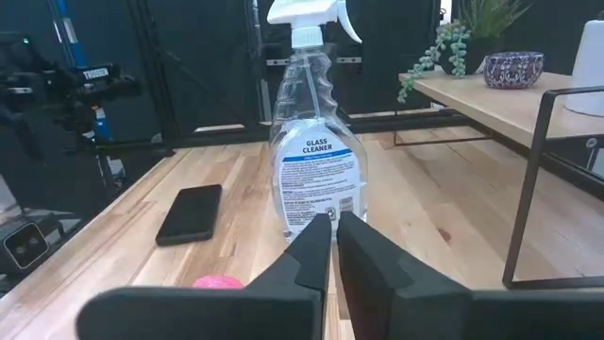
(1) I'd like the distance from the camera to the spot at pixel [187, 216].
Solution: 43.9 cm or so.
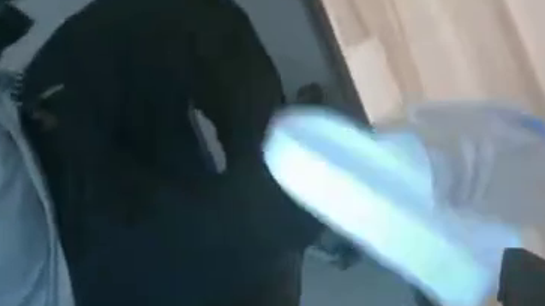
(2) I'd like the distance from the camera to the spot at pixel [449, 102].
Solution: 37.5 cm or so.
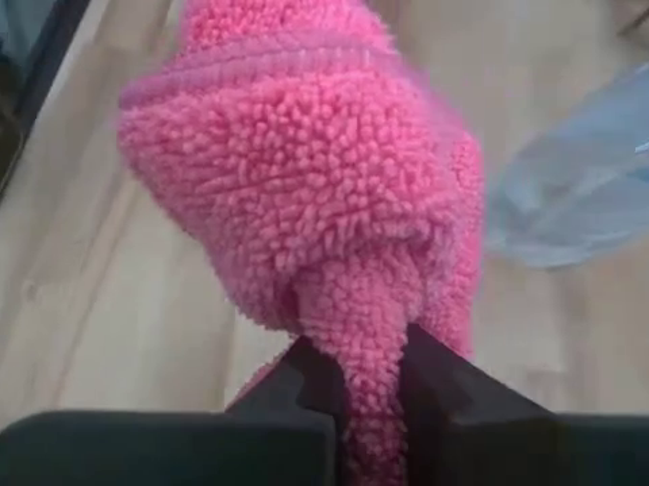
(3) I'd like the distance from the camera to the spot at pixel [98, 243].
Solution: 24.6 cm or so.
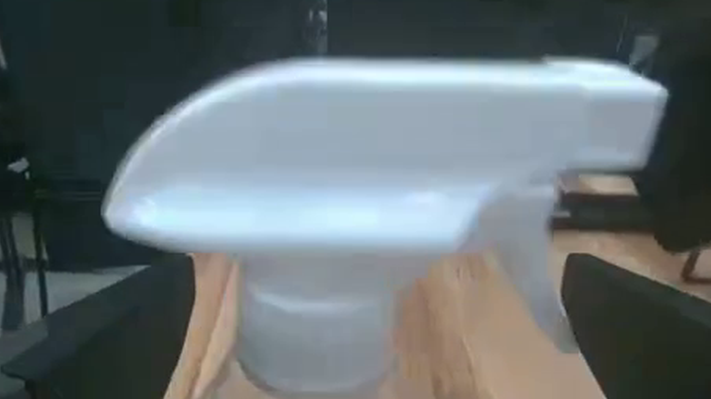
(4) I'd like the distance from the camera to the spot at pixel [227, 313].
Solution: 45.7 cm or so.
